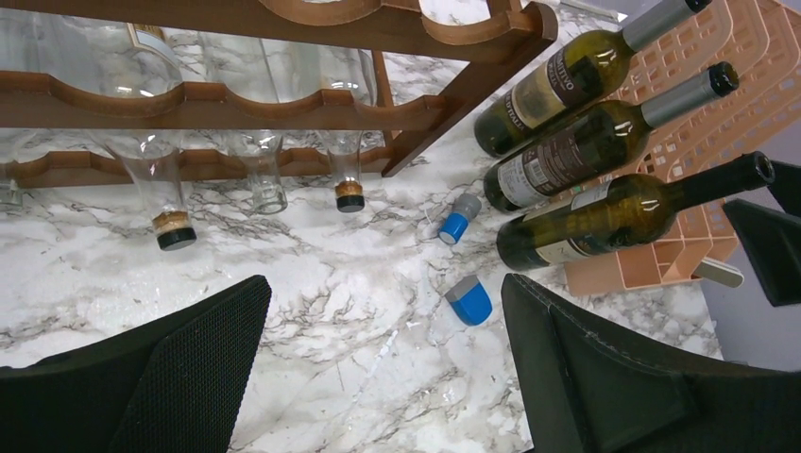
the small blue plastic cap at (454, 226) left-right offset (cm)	7 to the right
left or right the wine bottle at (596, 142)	right
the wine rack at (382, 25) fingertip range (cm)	16
